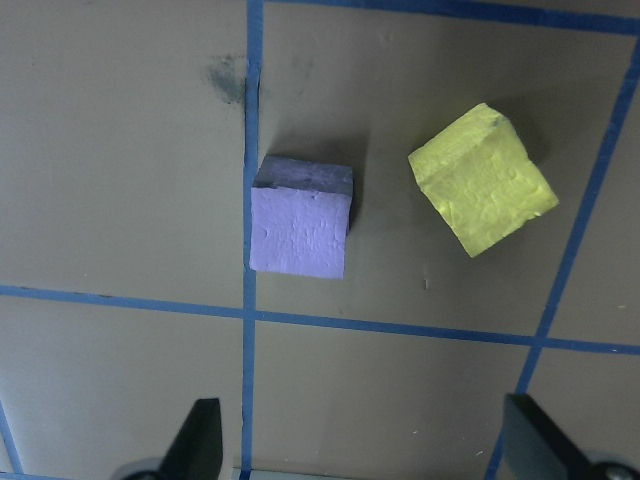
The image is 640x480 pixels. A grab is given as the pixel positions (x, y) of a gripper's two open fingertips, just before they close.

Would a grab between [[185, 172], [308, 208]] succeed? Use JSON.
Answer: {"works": false, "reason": "finger_hits_object"}

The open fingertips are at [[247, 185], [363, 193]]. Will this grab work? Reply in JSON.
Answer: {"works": true}

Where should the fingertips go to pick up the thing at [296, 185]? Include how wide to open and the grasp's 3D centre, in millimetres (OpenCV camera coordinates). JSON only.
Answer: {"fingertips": [[243, 208], [363, 220]], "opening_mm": 80, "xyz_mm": [-15, -15, 308]}

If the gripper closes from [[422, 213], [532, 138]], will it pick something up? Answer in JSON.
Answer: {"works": true}

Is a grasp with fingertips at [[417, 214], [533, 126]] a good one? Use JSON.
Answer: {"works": true}

